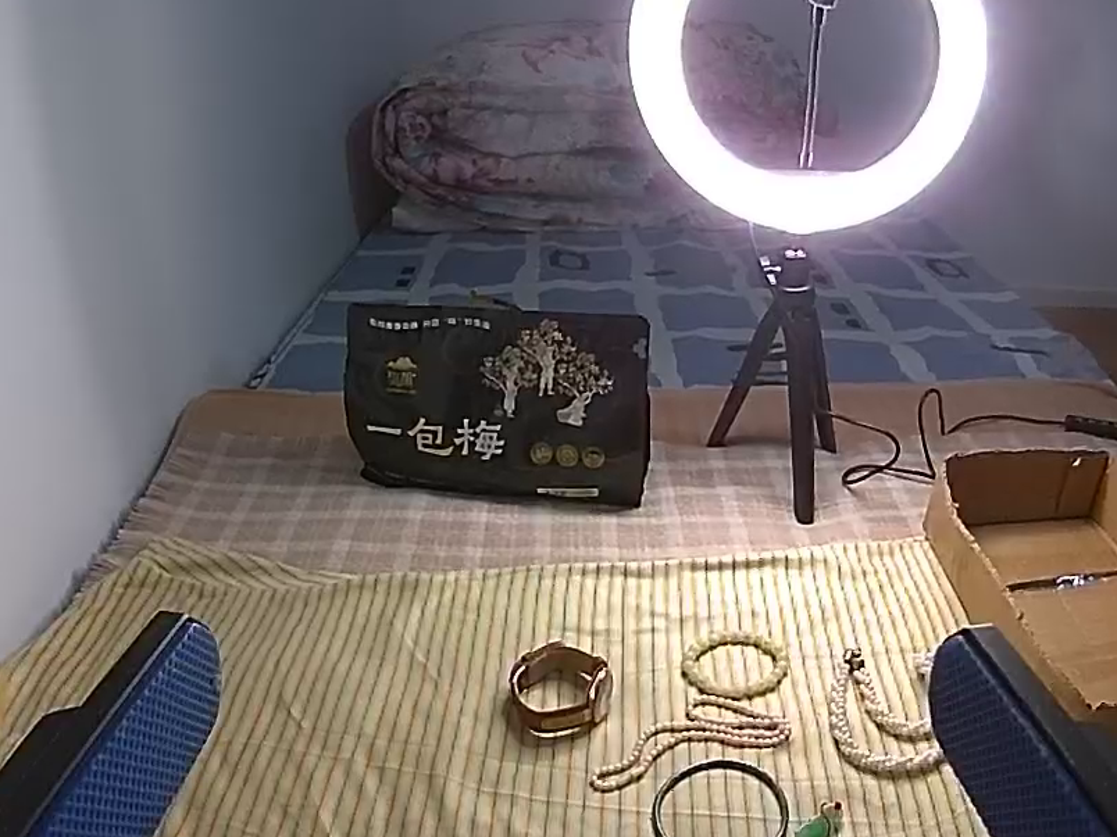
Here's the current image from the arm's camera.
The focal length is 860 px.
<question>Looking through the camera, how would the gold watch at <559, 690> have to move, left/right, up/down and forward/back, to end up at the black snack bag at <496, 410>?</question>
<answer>Left by 48 millimeters, up by 162 millimeters, forward by 162 millimeters.</answer>
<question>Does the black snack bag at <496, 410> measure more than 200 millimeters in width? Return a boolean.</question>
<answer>False</answer>
